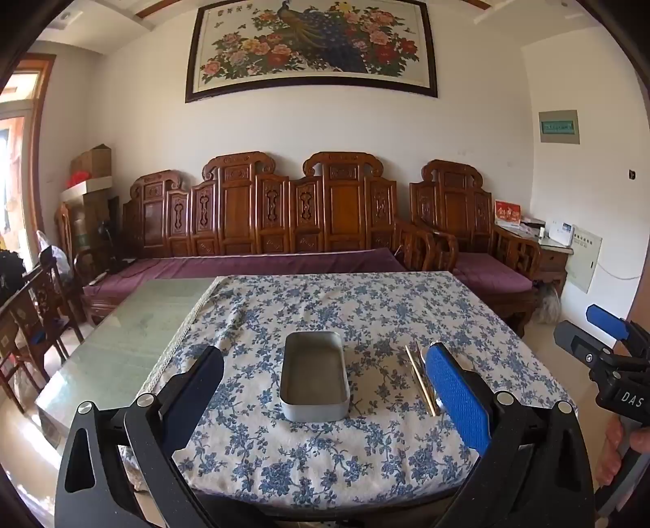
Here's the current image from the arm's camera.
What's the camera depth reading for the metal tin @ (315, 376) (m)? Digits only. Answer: 0.50
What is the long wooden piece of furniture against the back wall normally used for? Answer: Sitting on
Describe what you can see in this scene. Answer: A living room with white walls has a carved wooden sofa and a matching armchair, both with purplish seat cushions. In front of them is a table partly covered by a blue and white floral cloth, with an empty rectangular tray and some thin stick-like items on it. Black gripper jaws reach in from the bottom of the view, and part of another gripper with a hand near it shows on the right.
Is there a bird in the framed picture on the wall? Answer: Yes, the picture shows a peacock among flowers.
